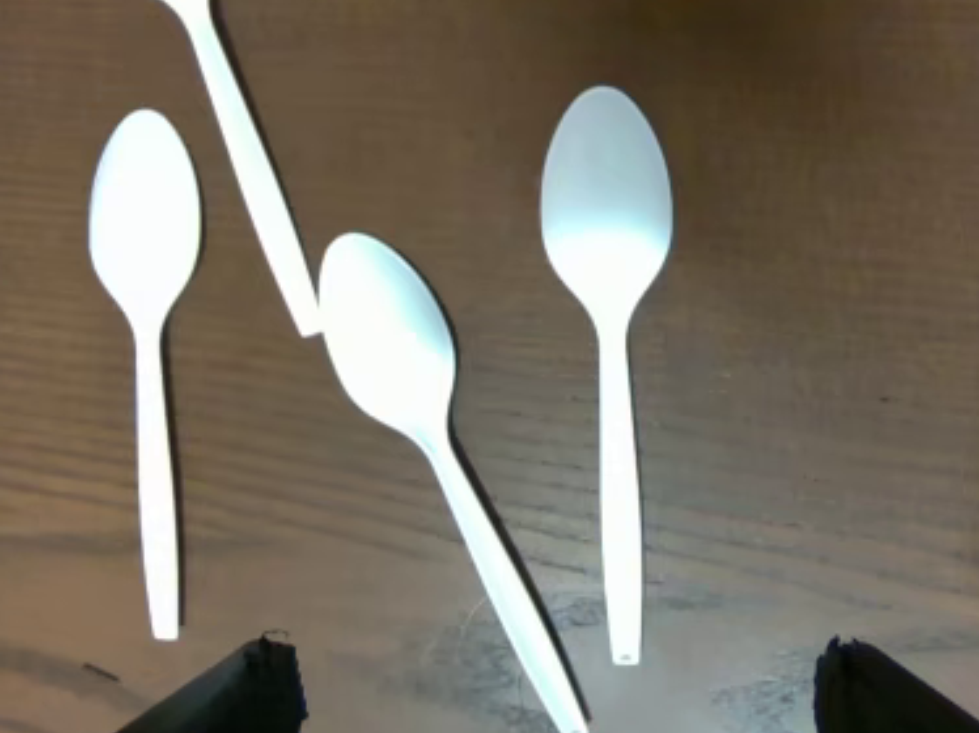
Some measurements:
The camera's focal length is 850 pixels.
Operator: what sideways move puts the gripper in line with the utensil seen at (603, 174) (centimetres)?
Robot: Right by 1.6 centimetres.
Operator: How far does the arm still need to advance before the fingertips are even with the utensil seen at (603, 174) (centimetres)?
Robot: About 17.4 centimetres.
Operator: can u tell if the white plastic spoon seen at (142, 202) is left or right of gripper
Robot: Left.
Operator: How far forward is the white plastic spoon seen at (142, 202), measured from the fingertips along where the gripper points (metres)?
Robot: About 0.191 metres.
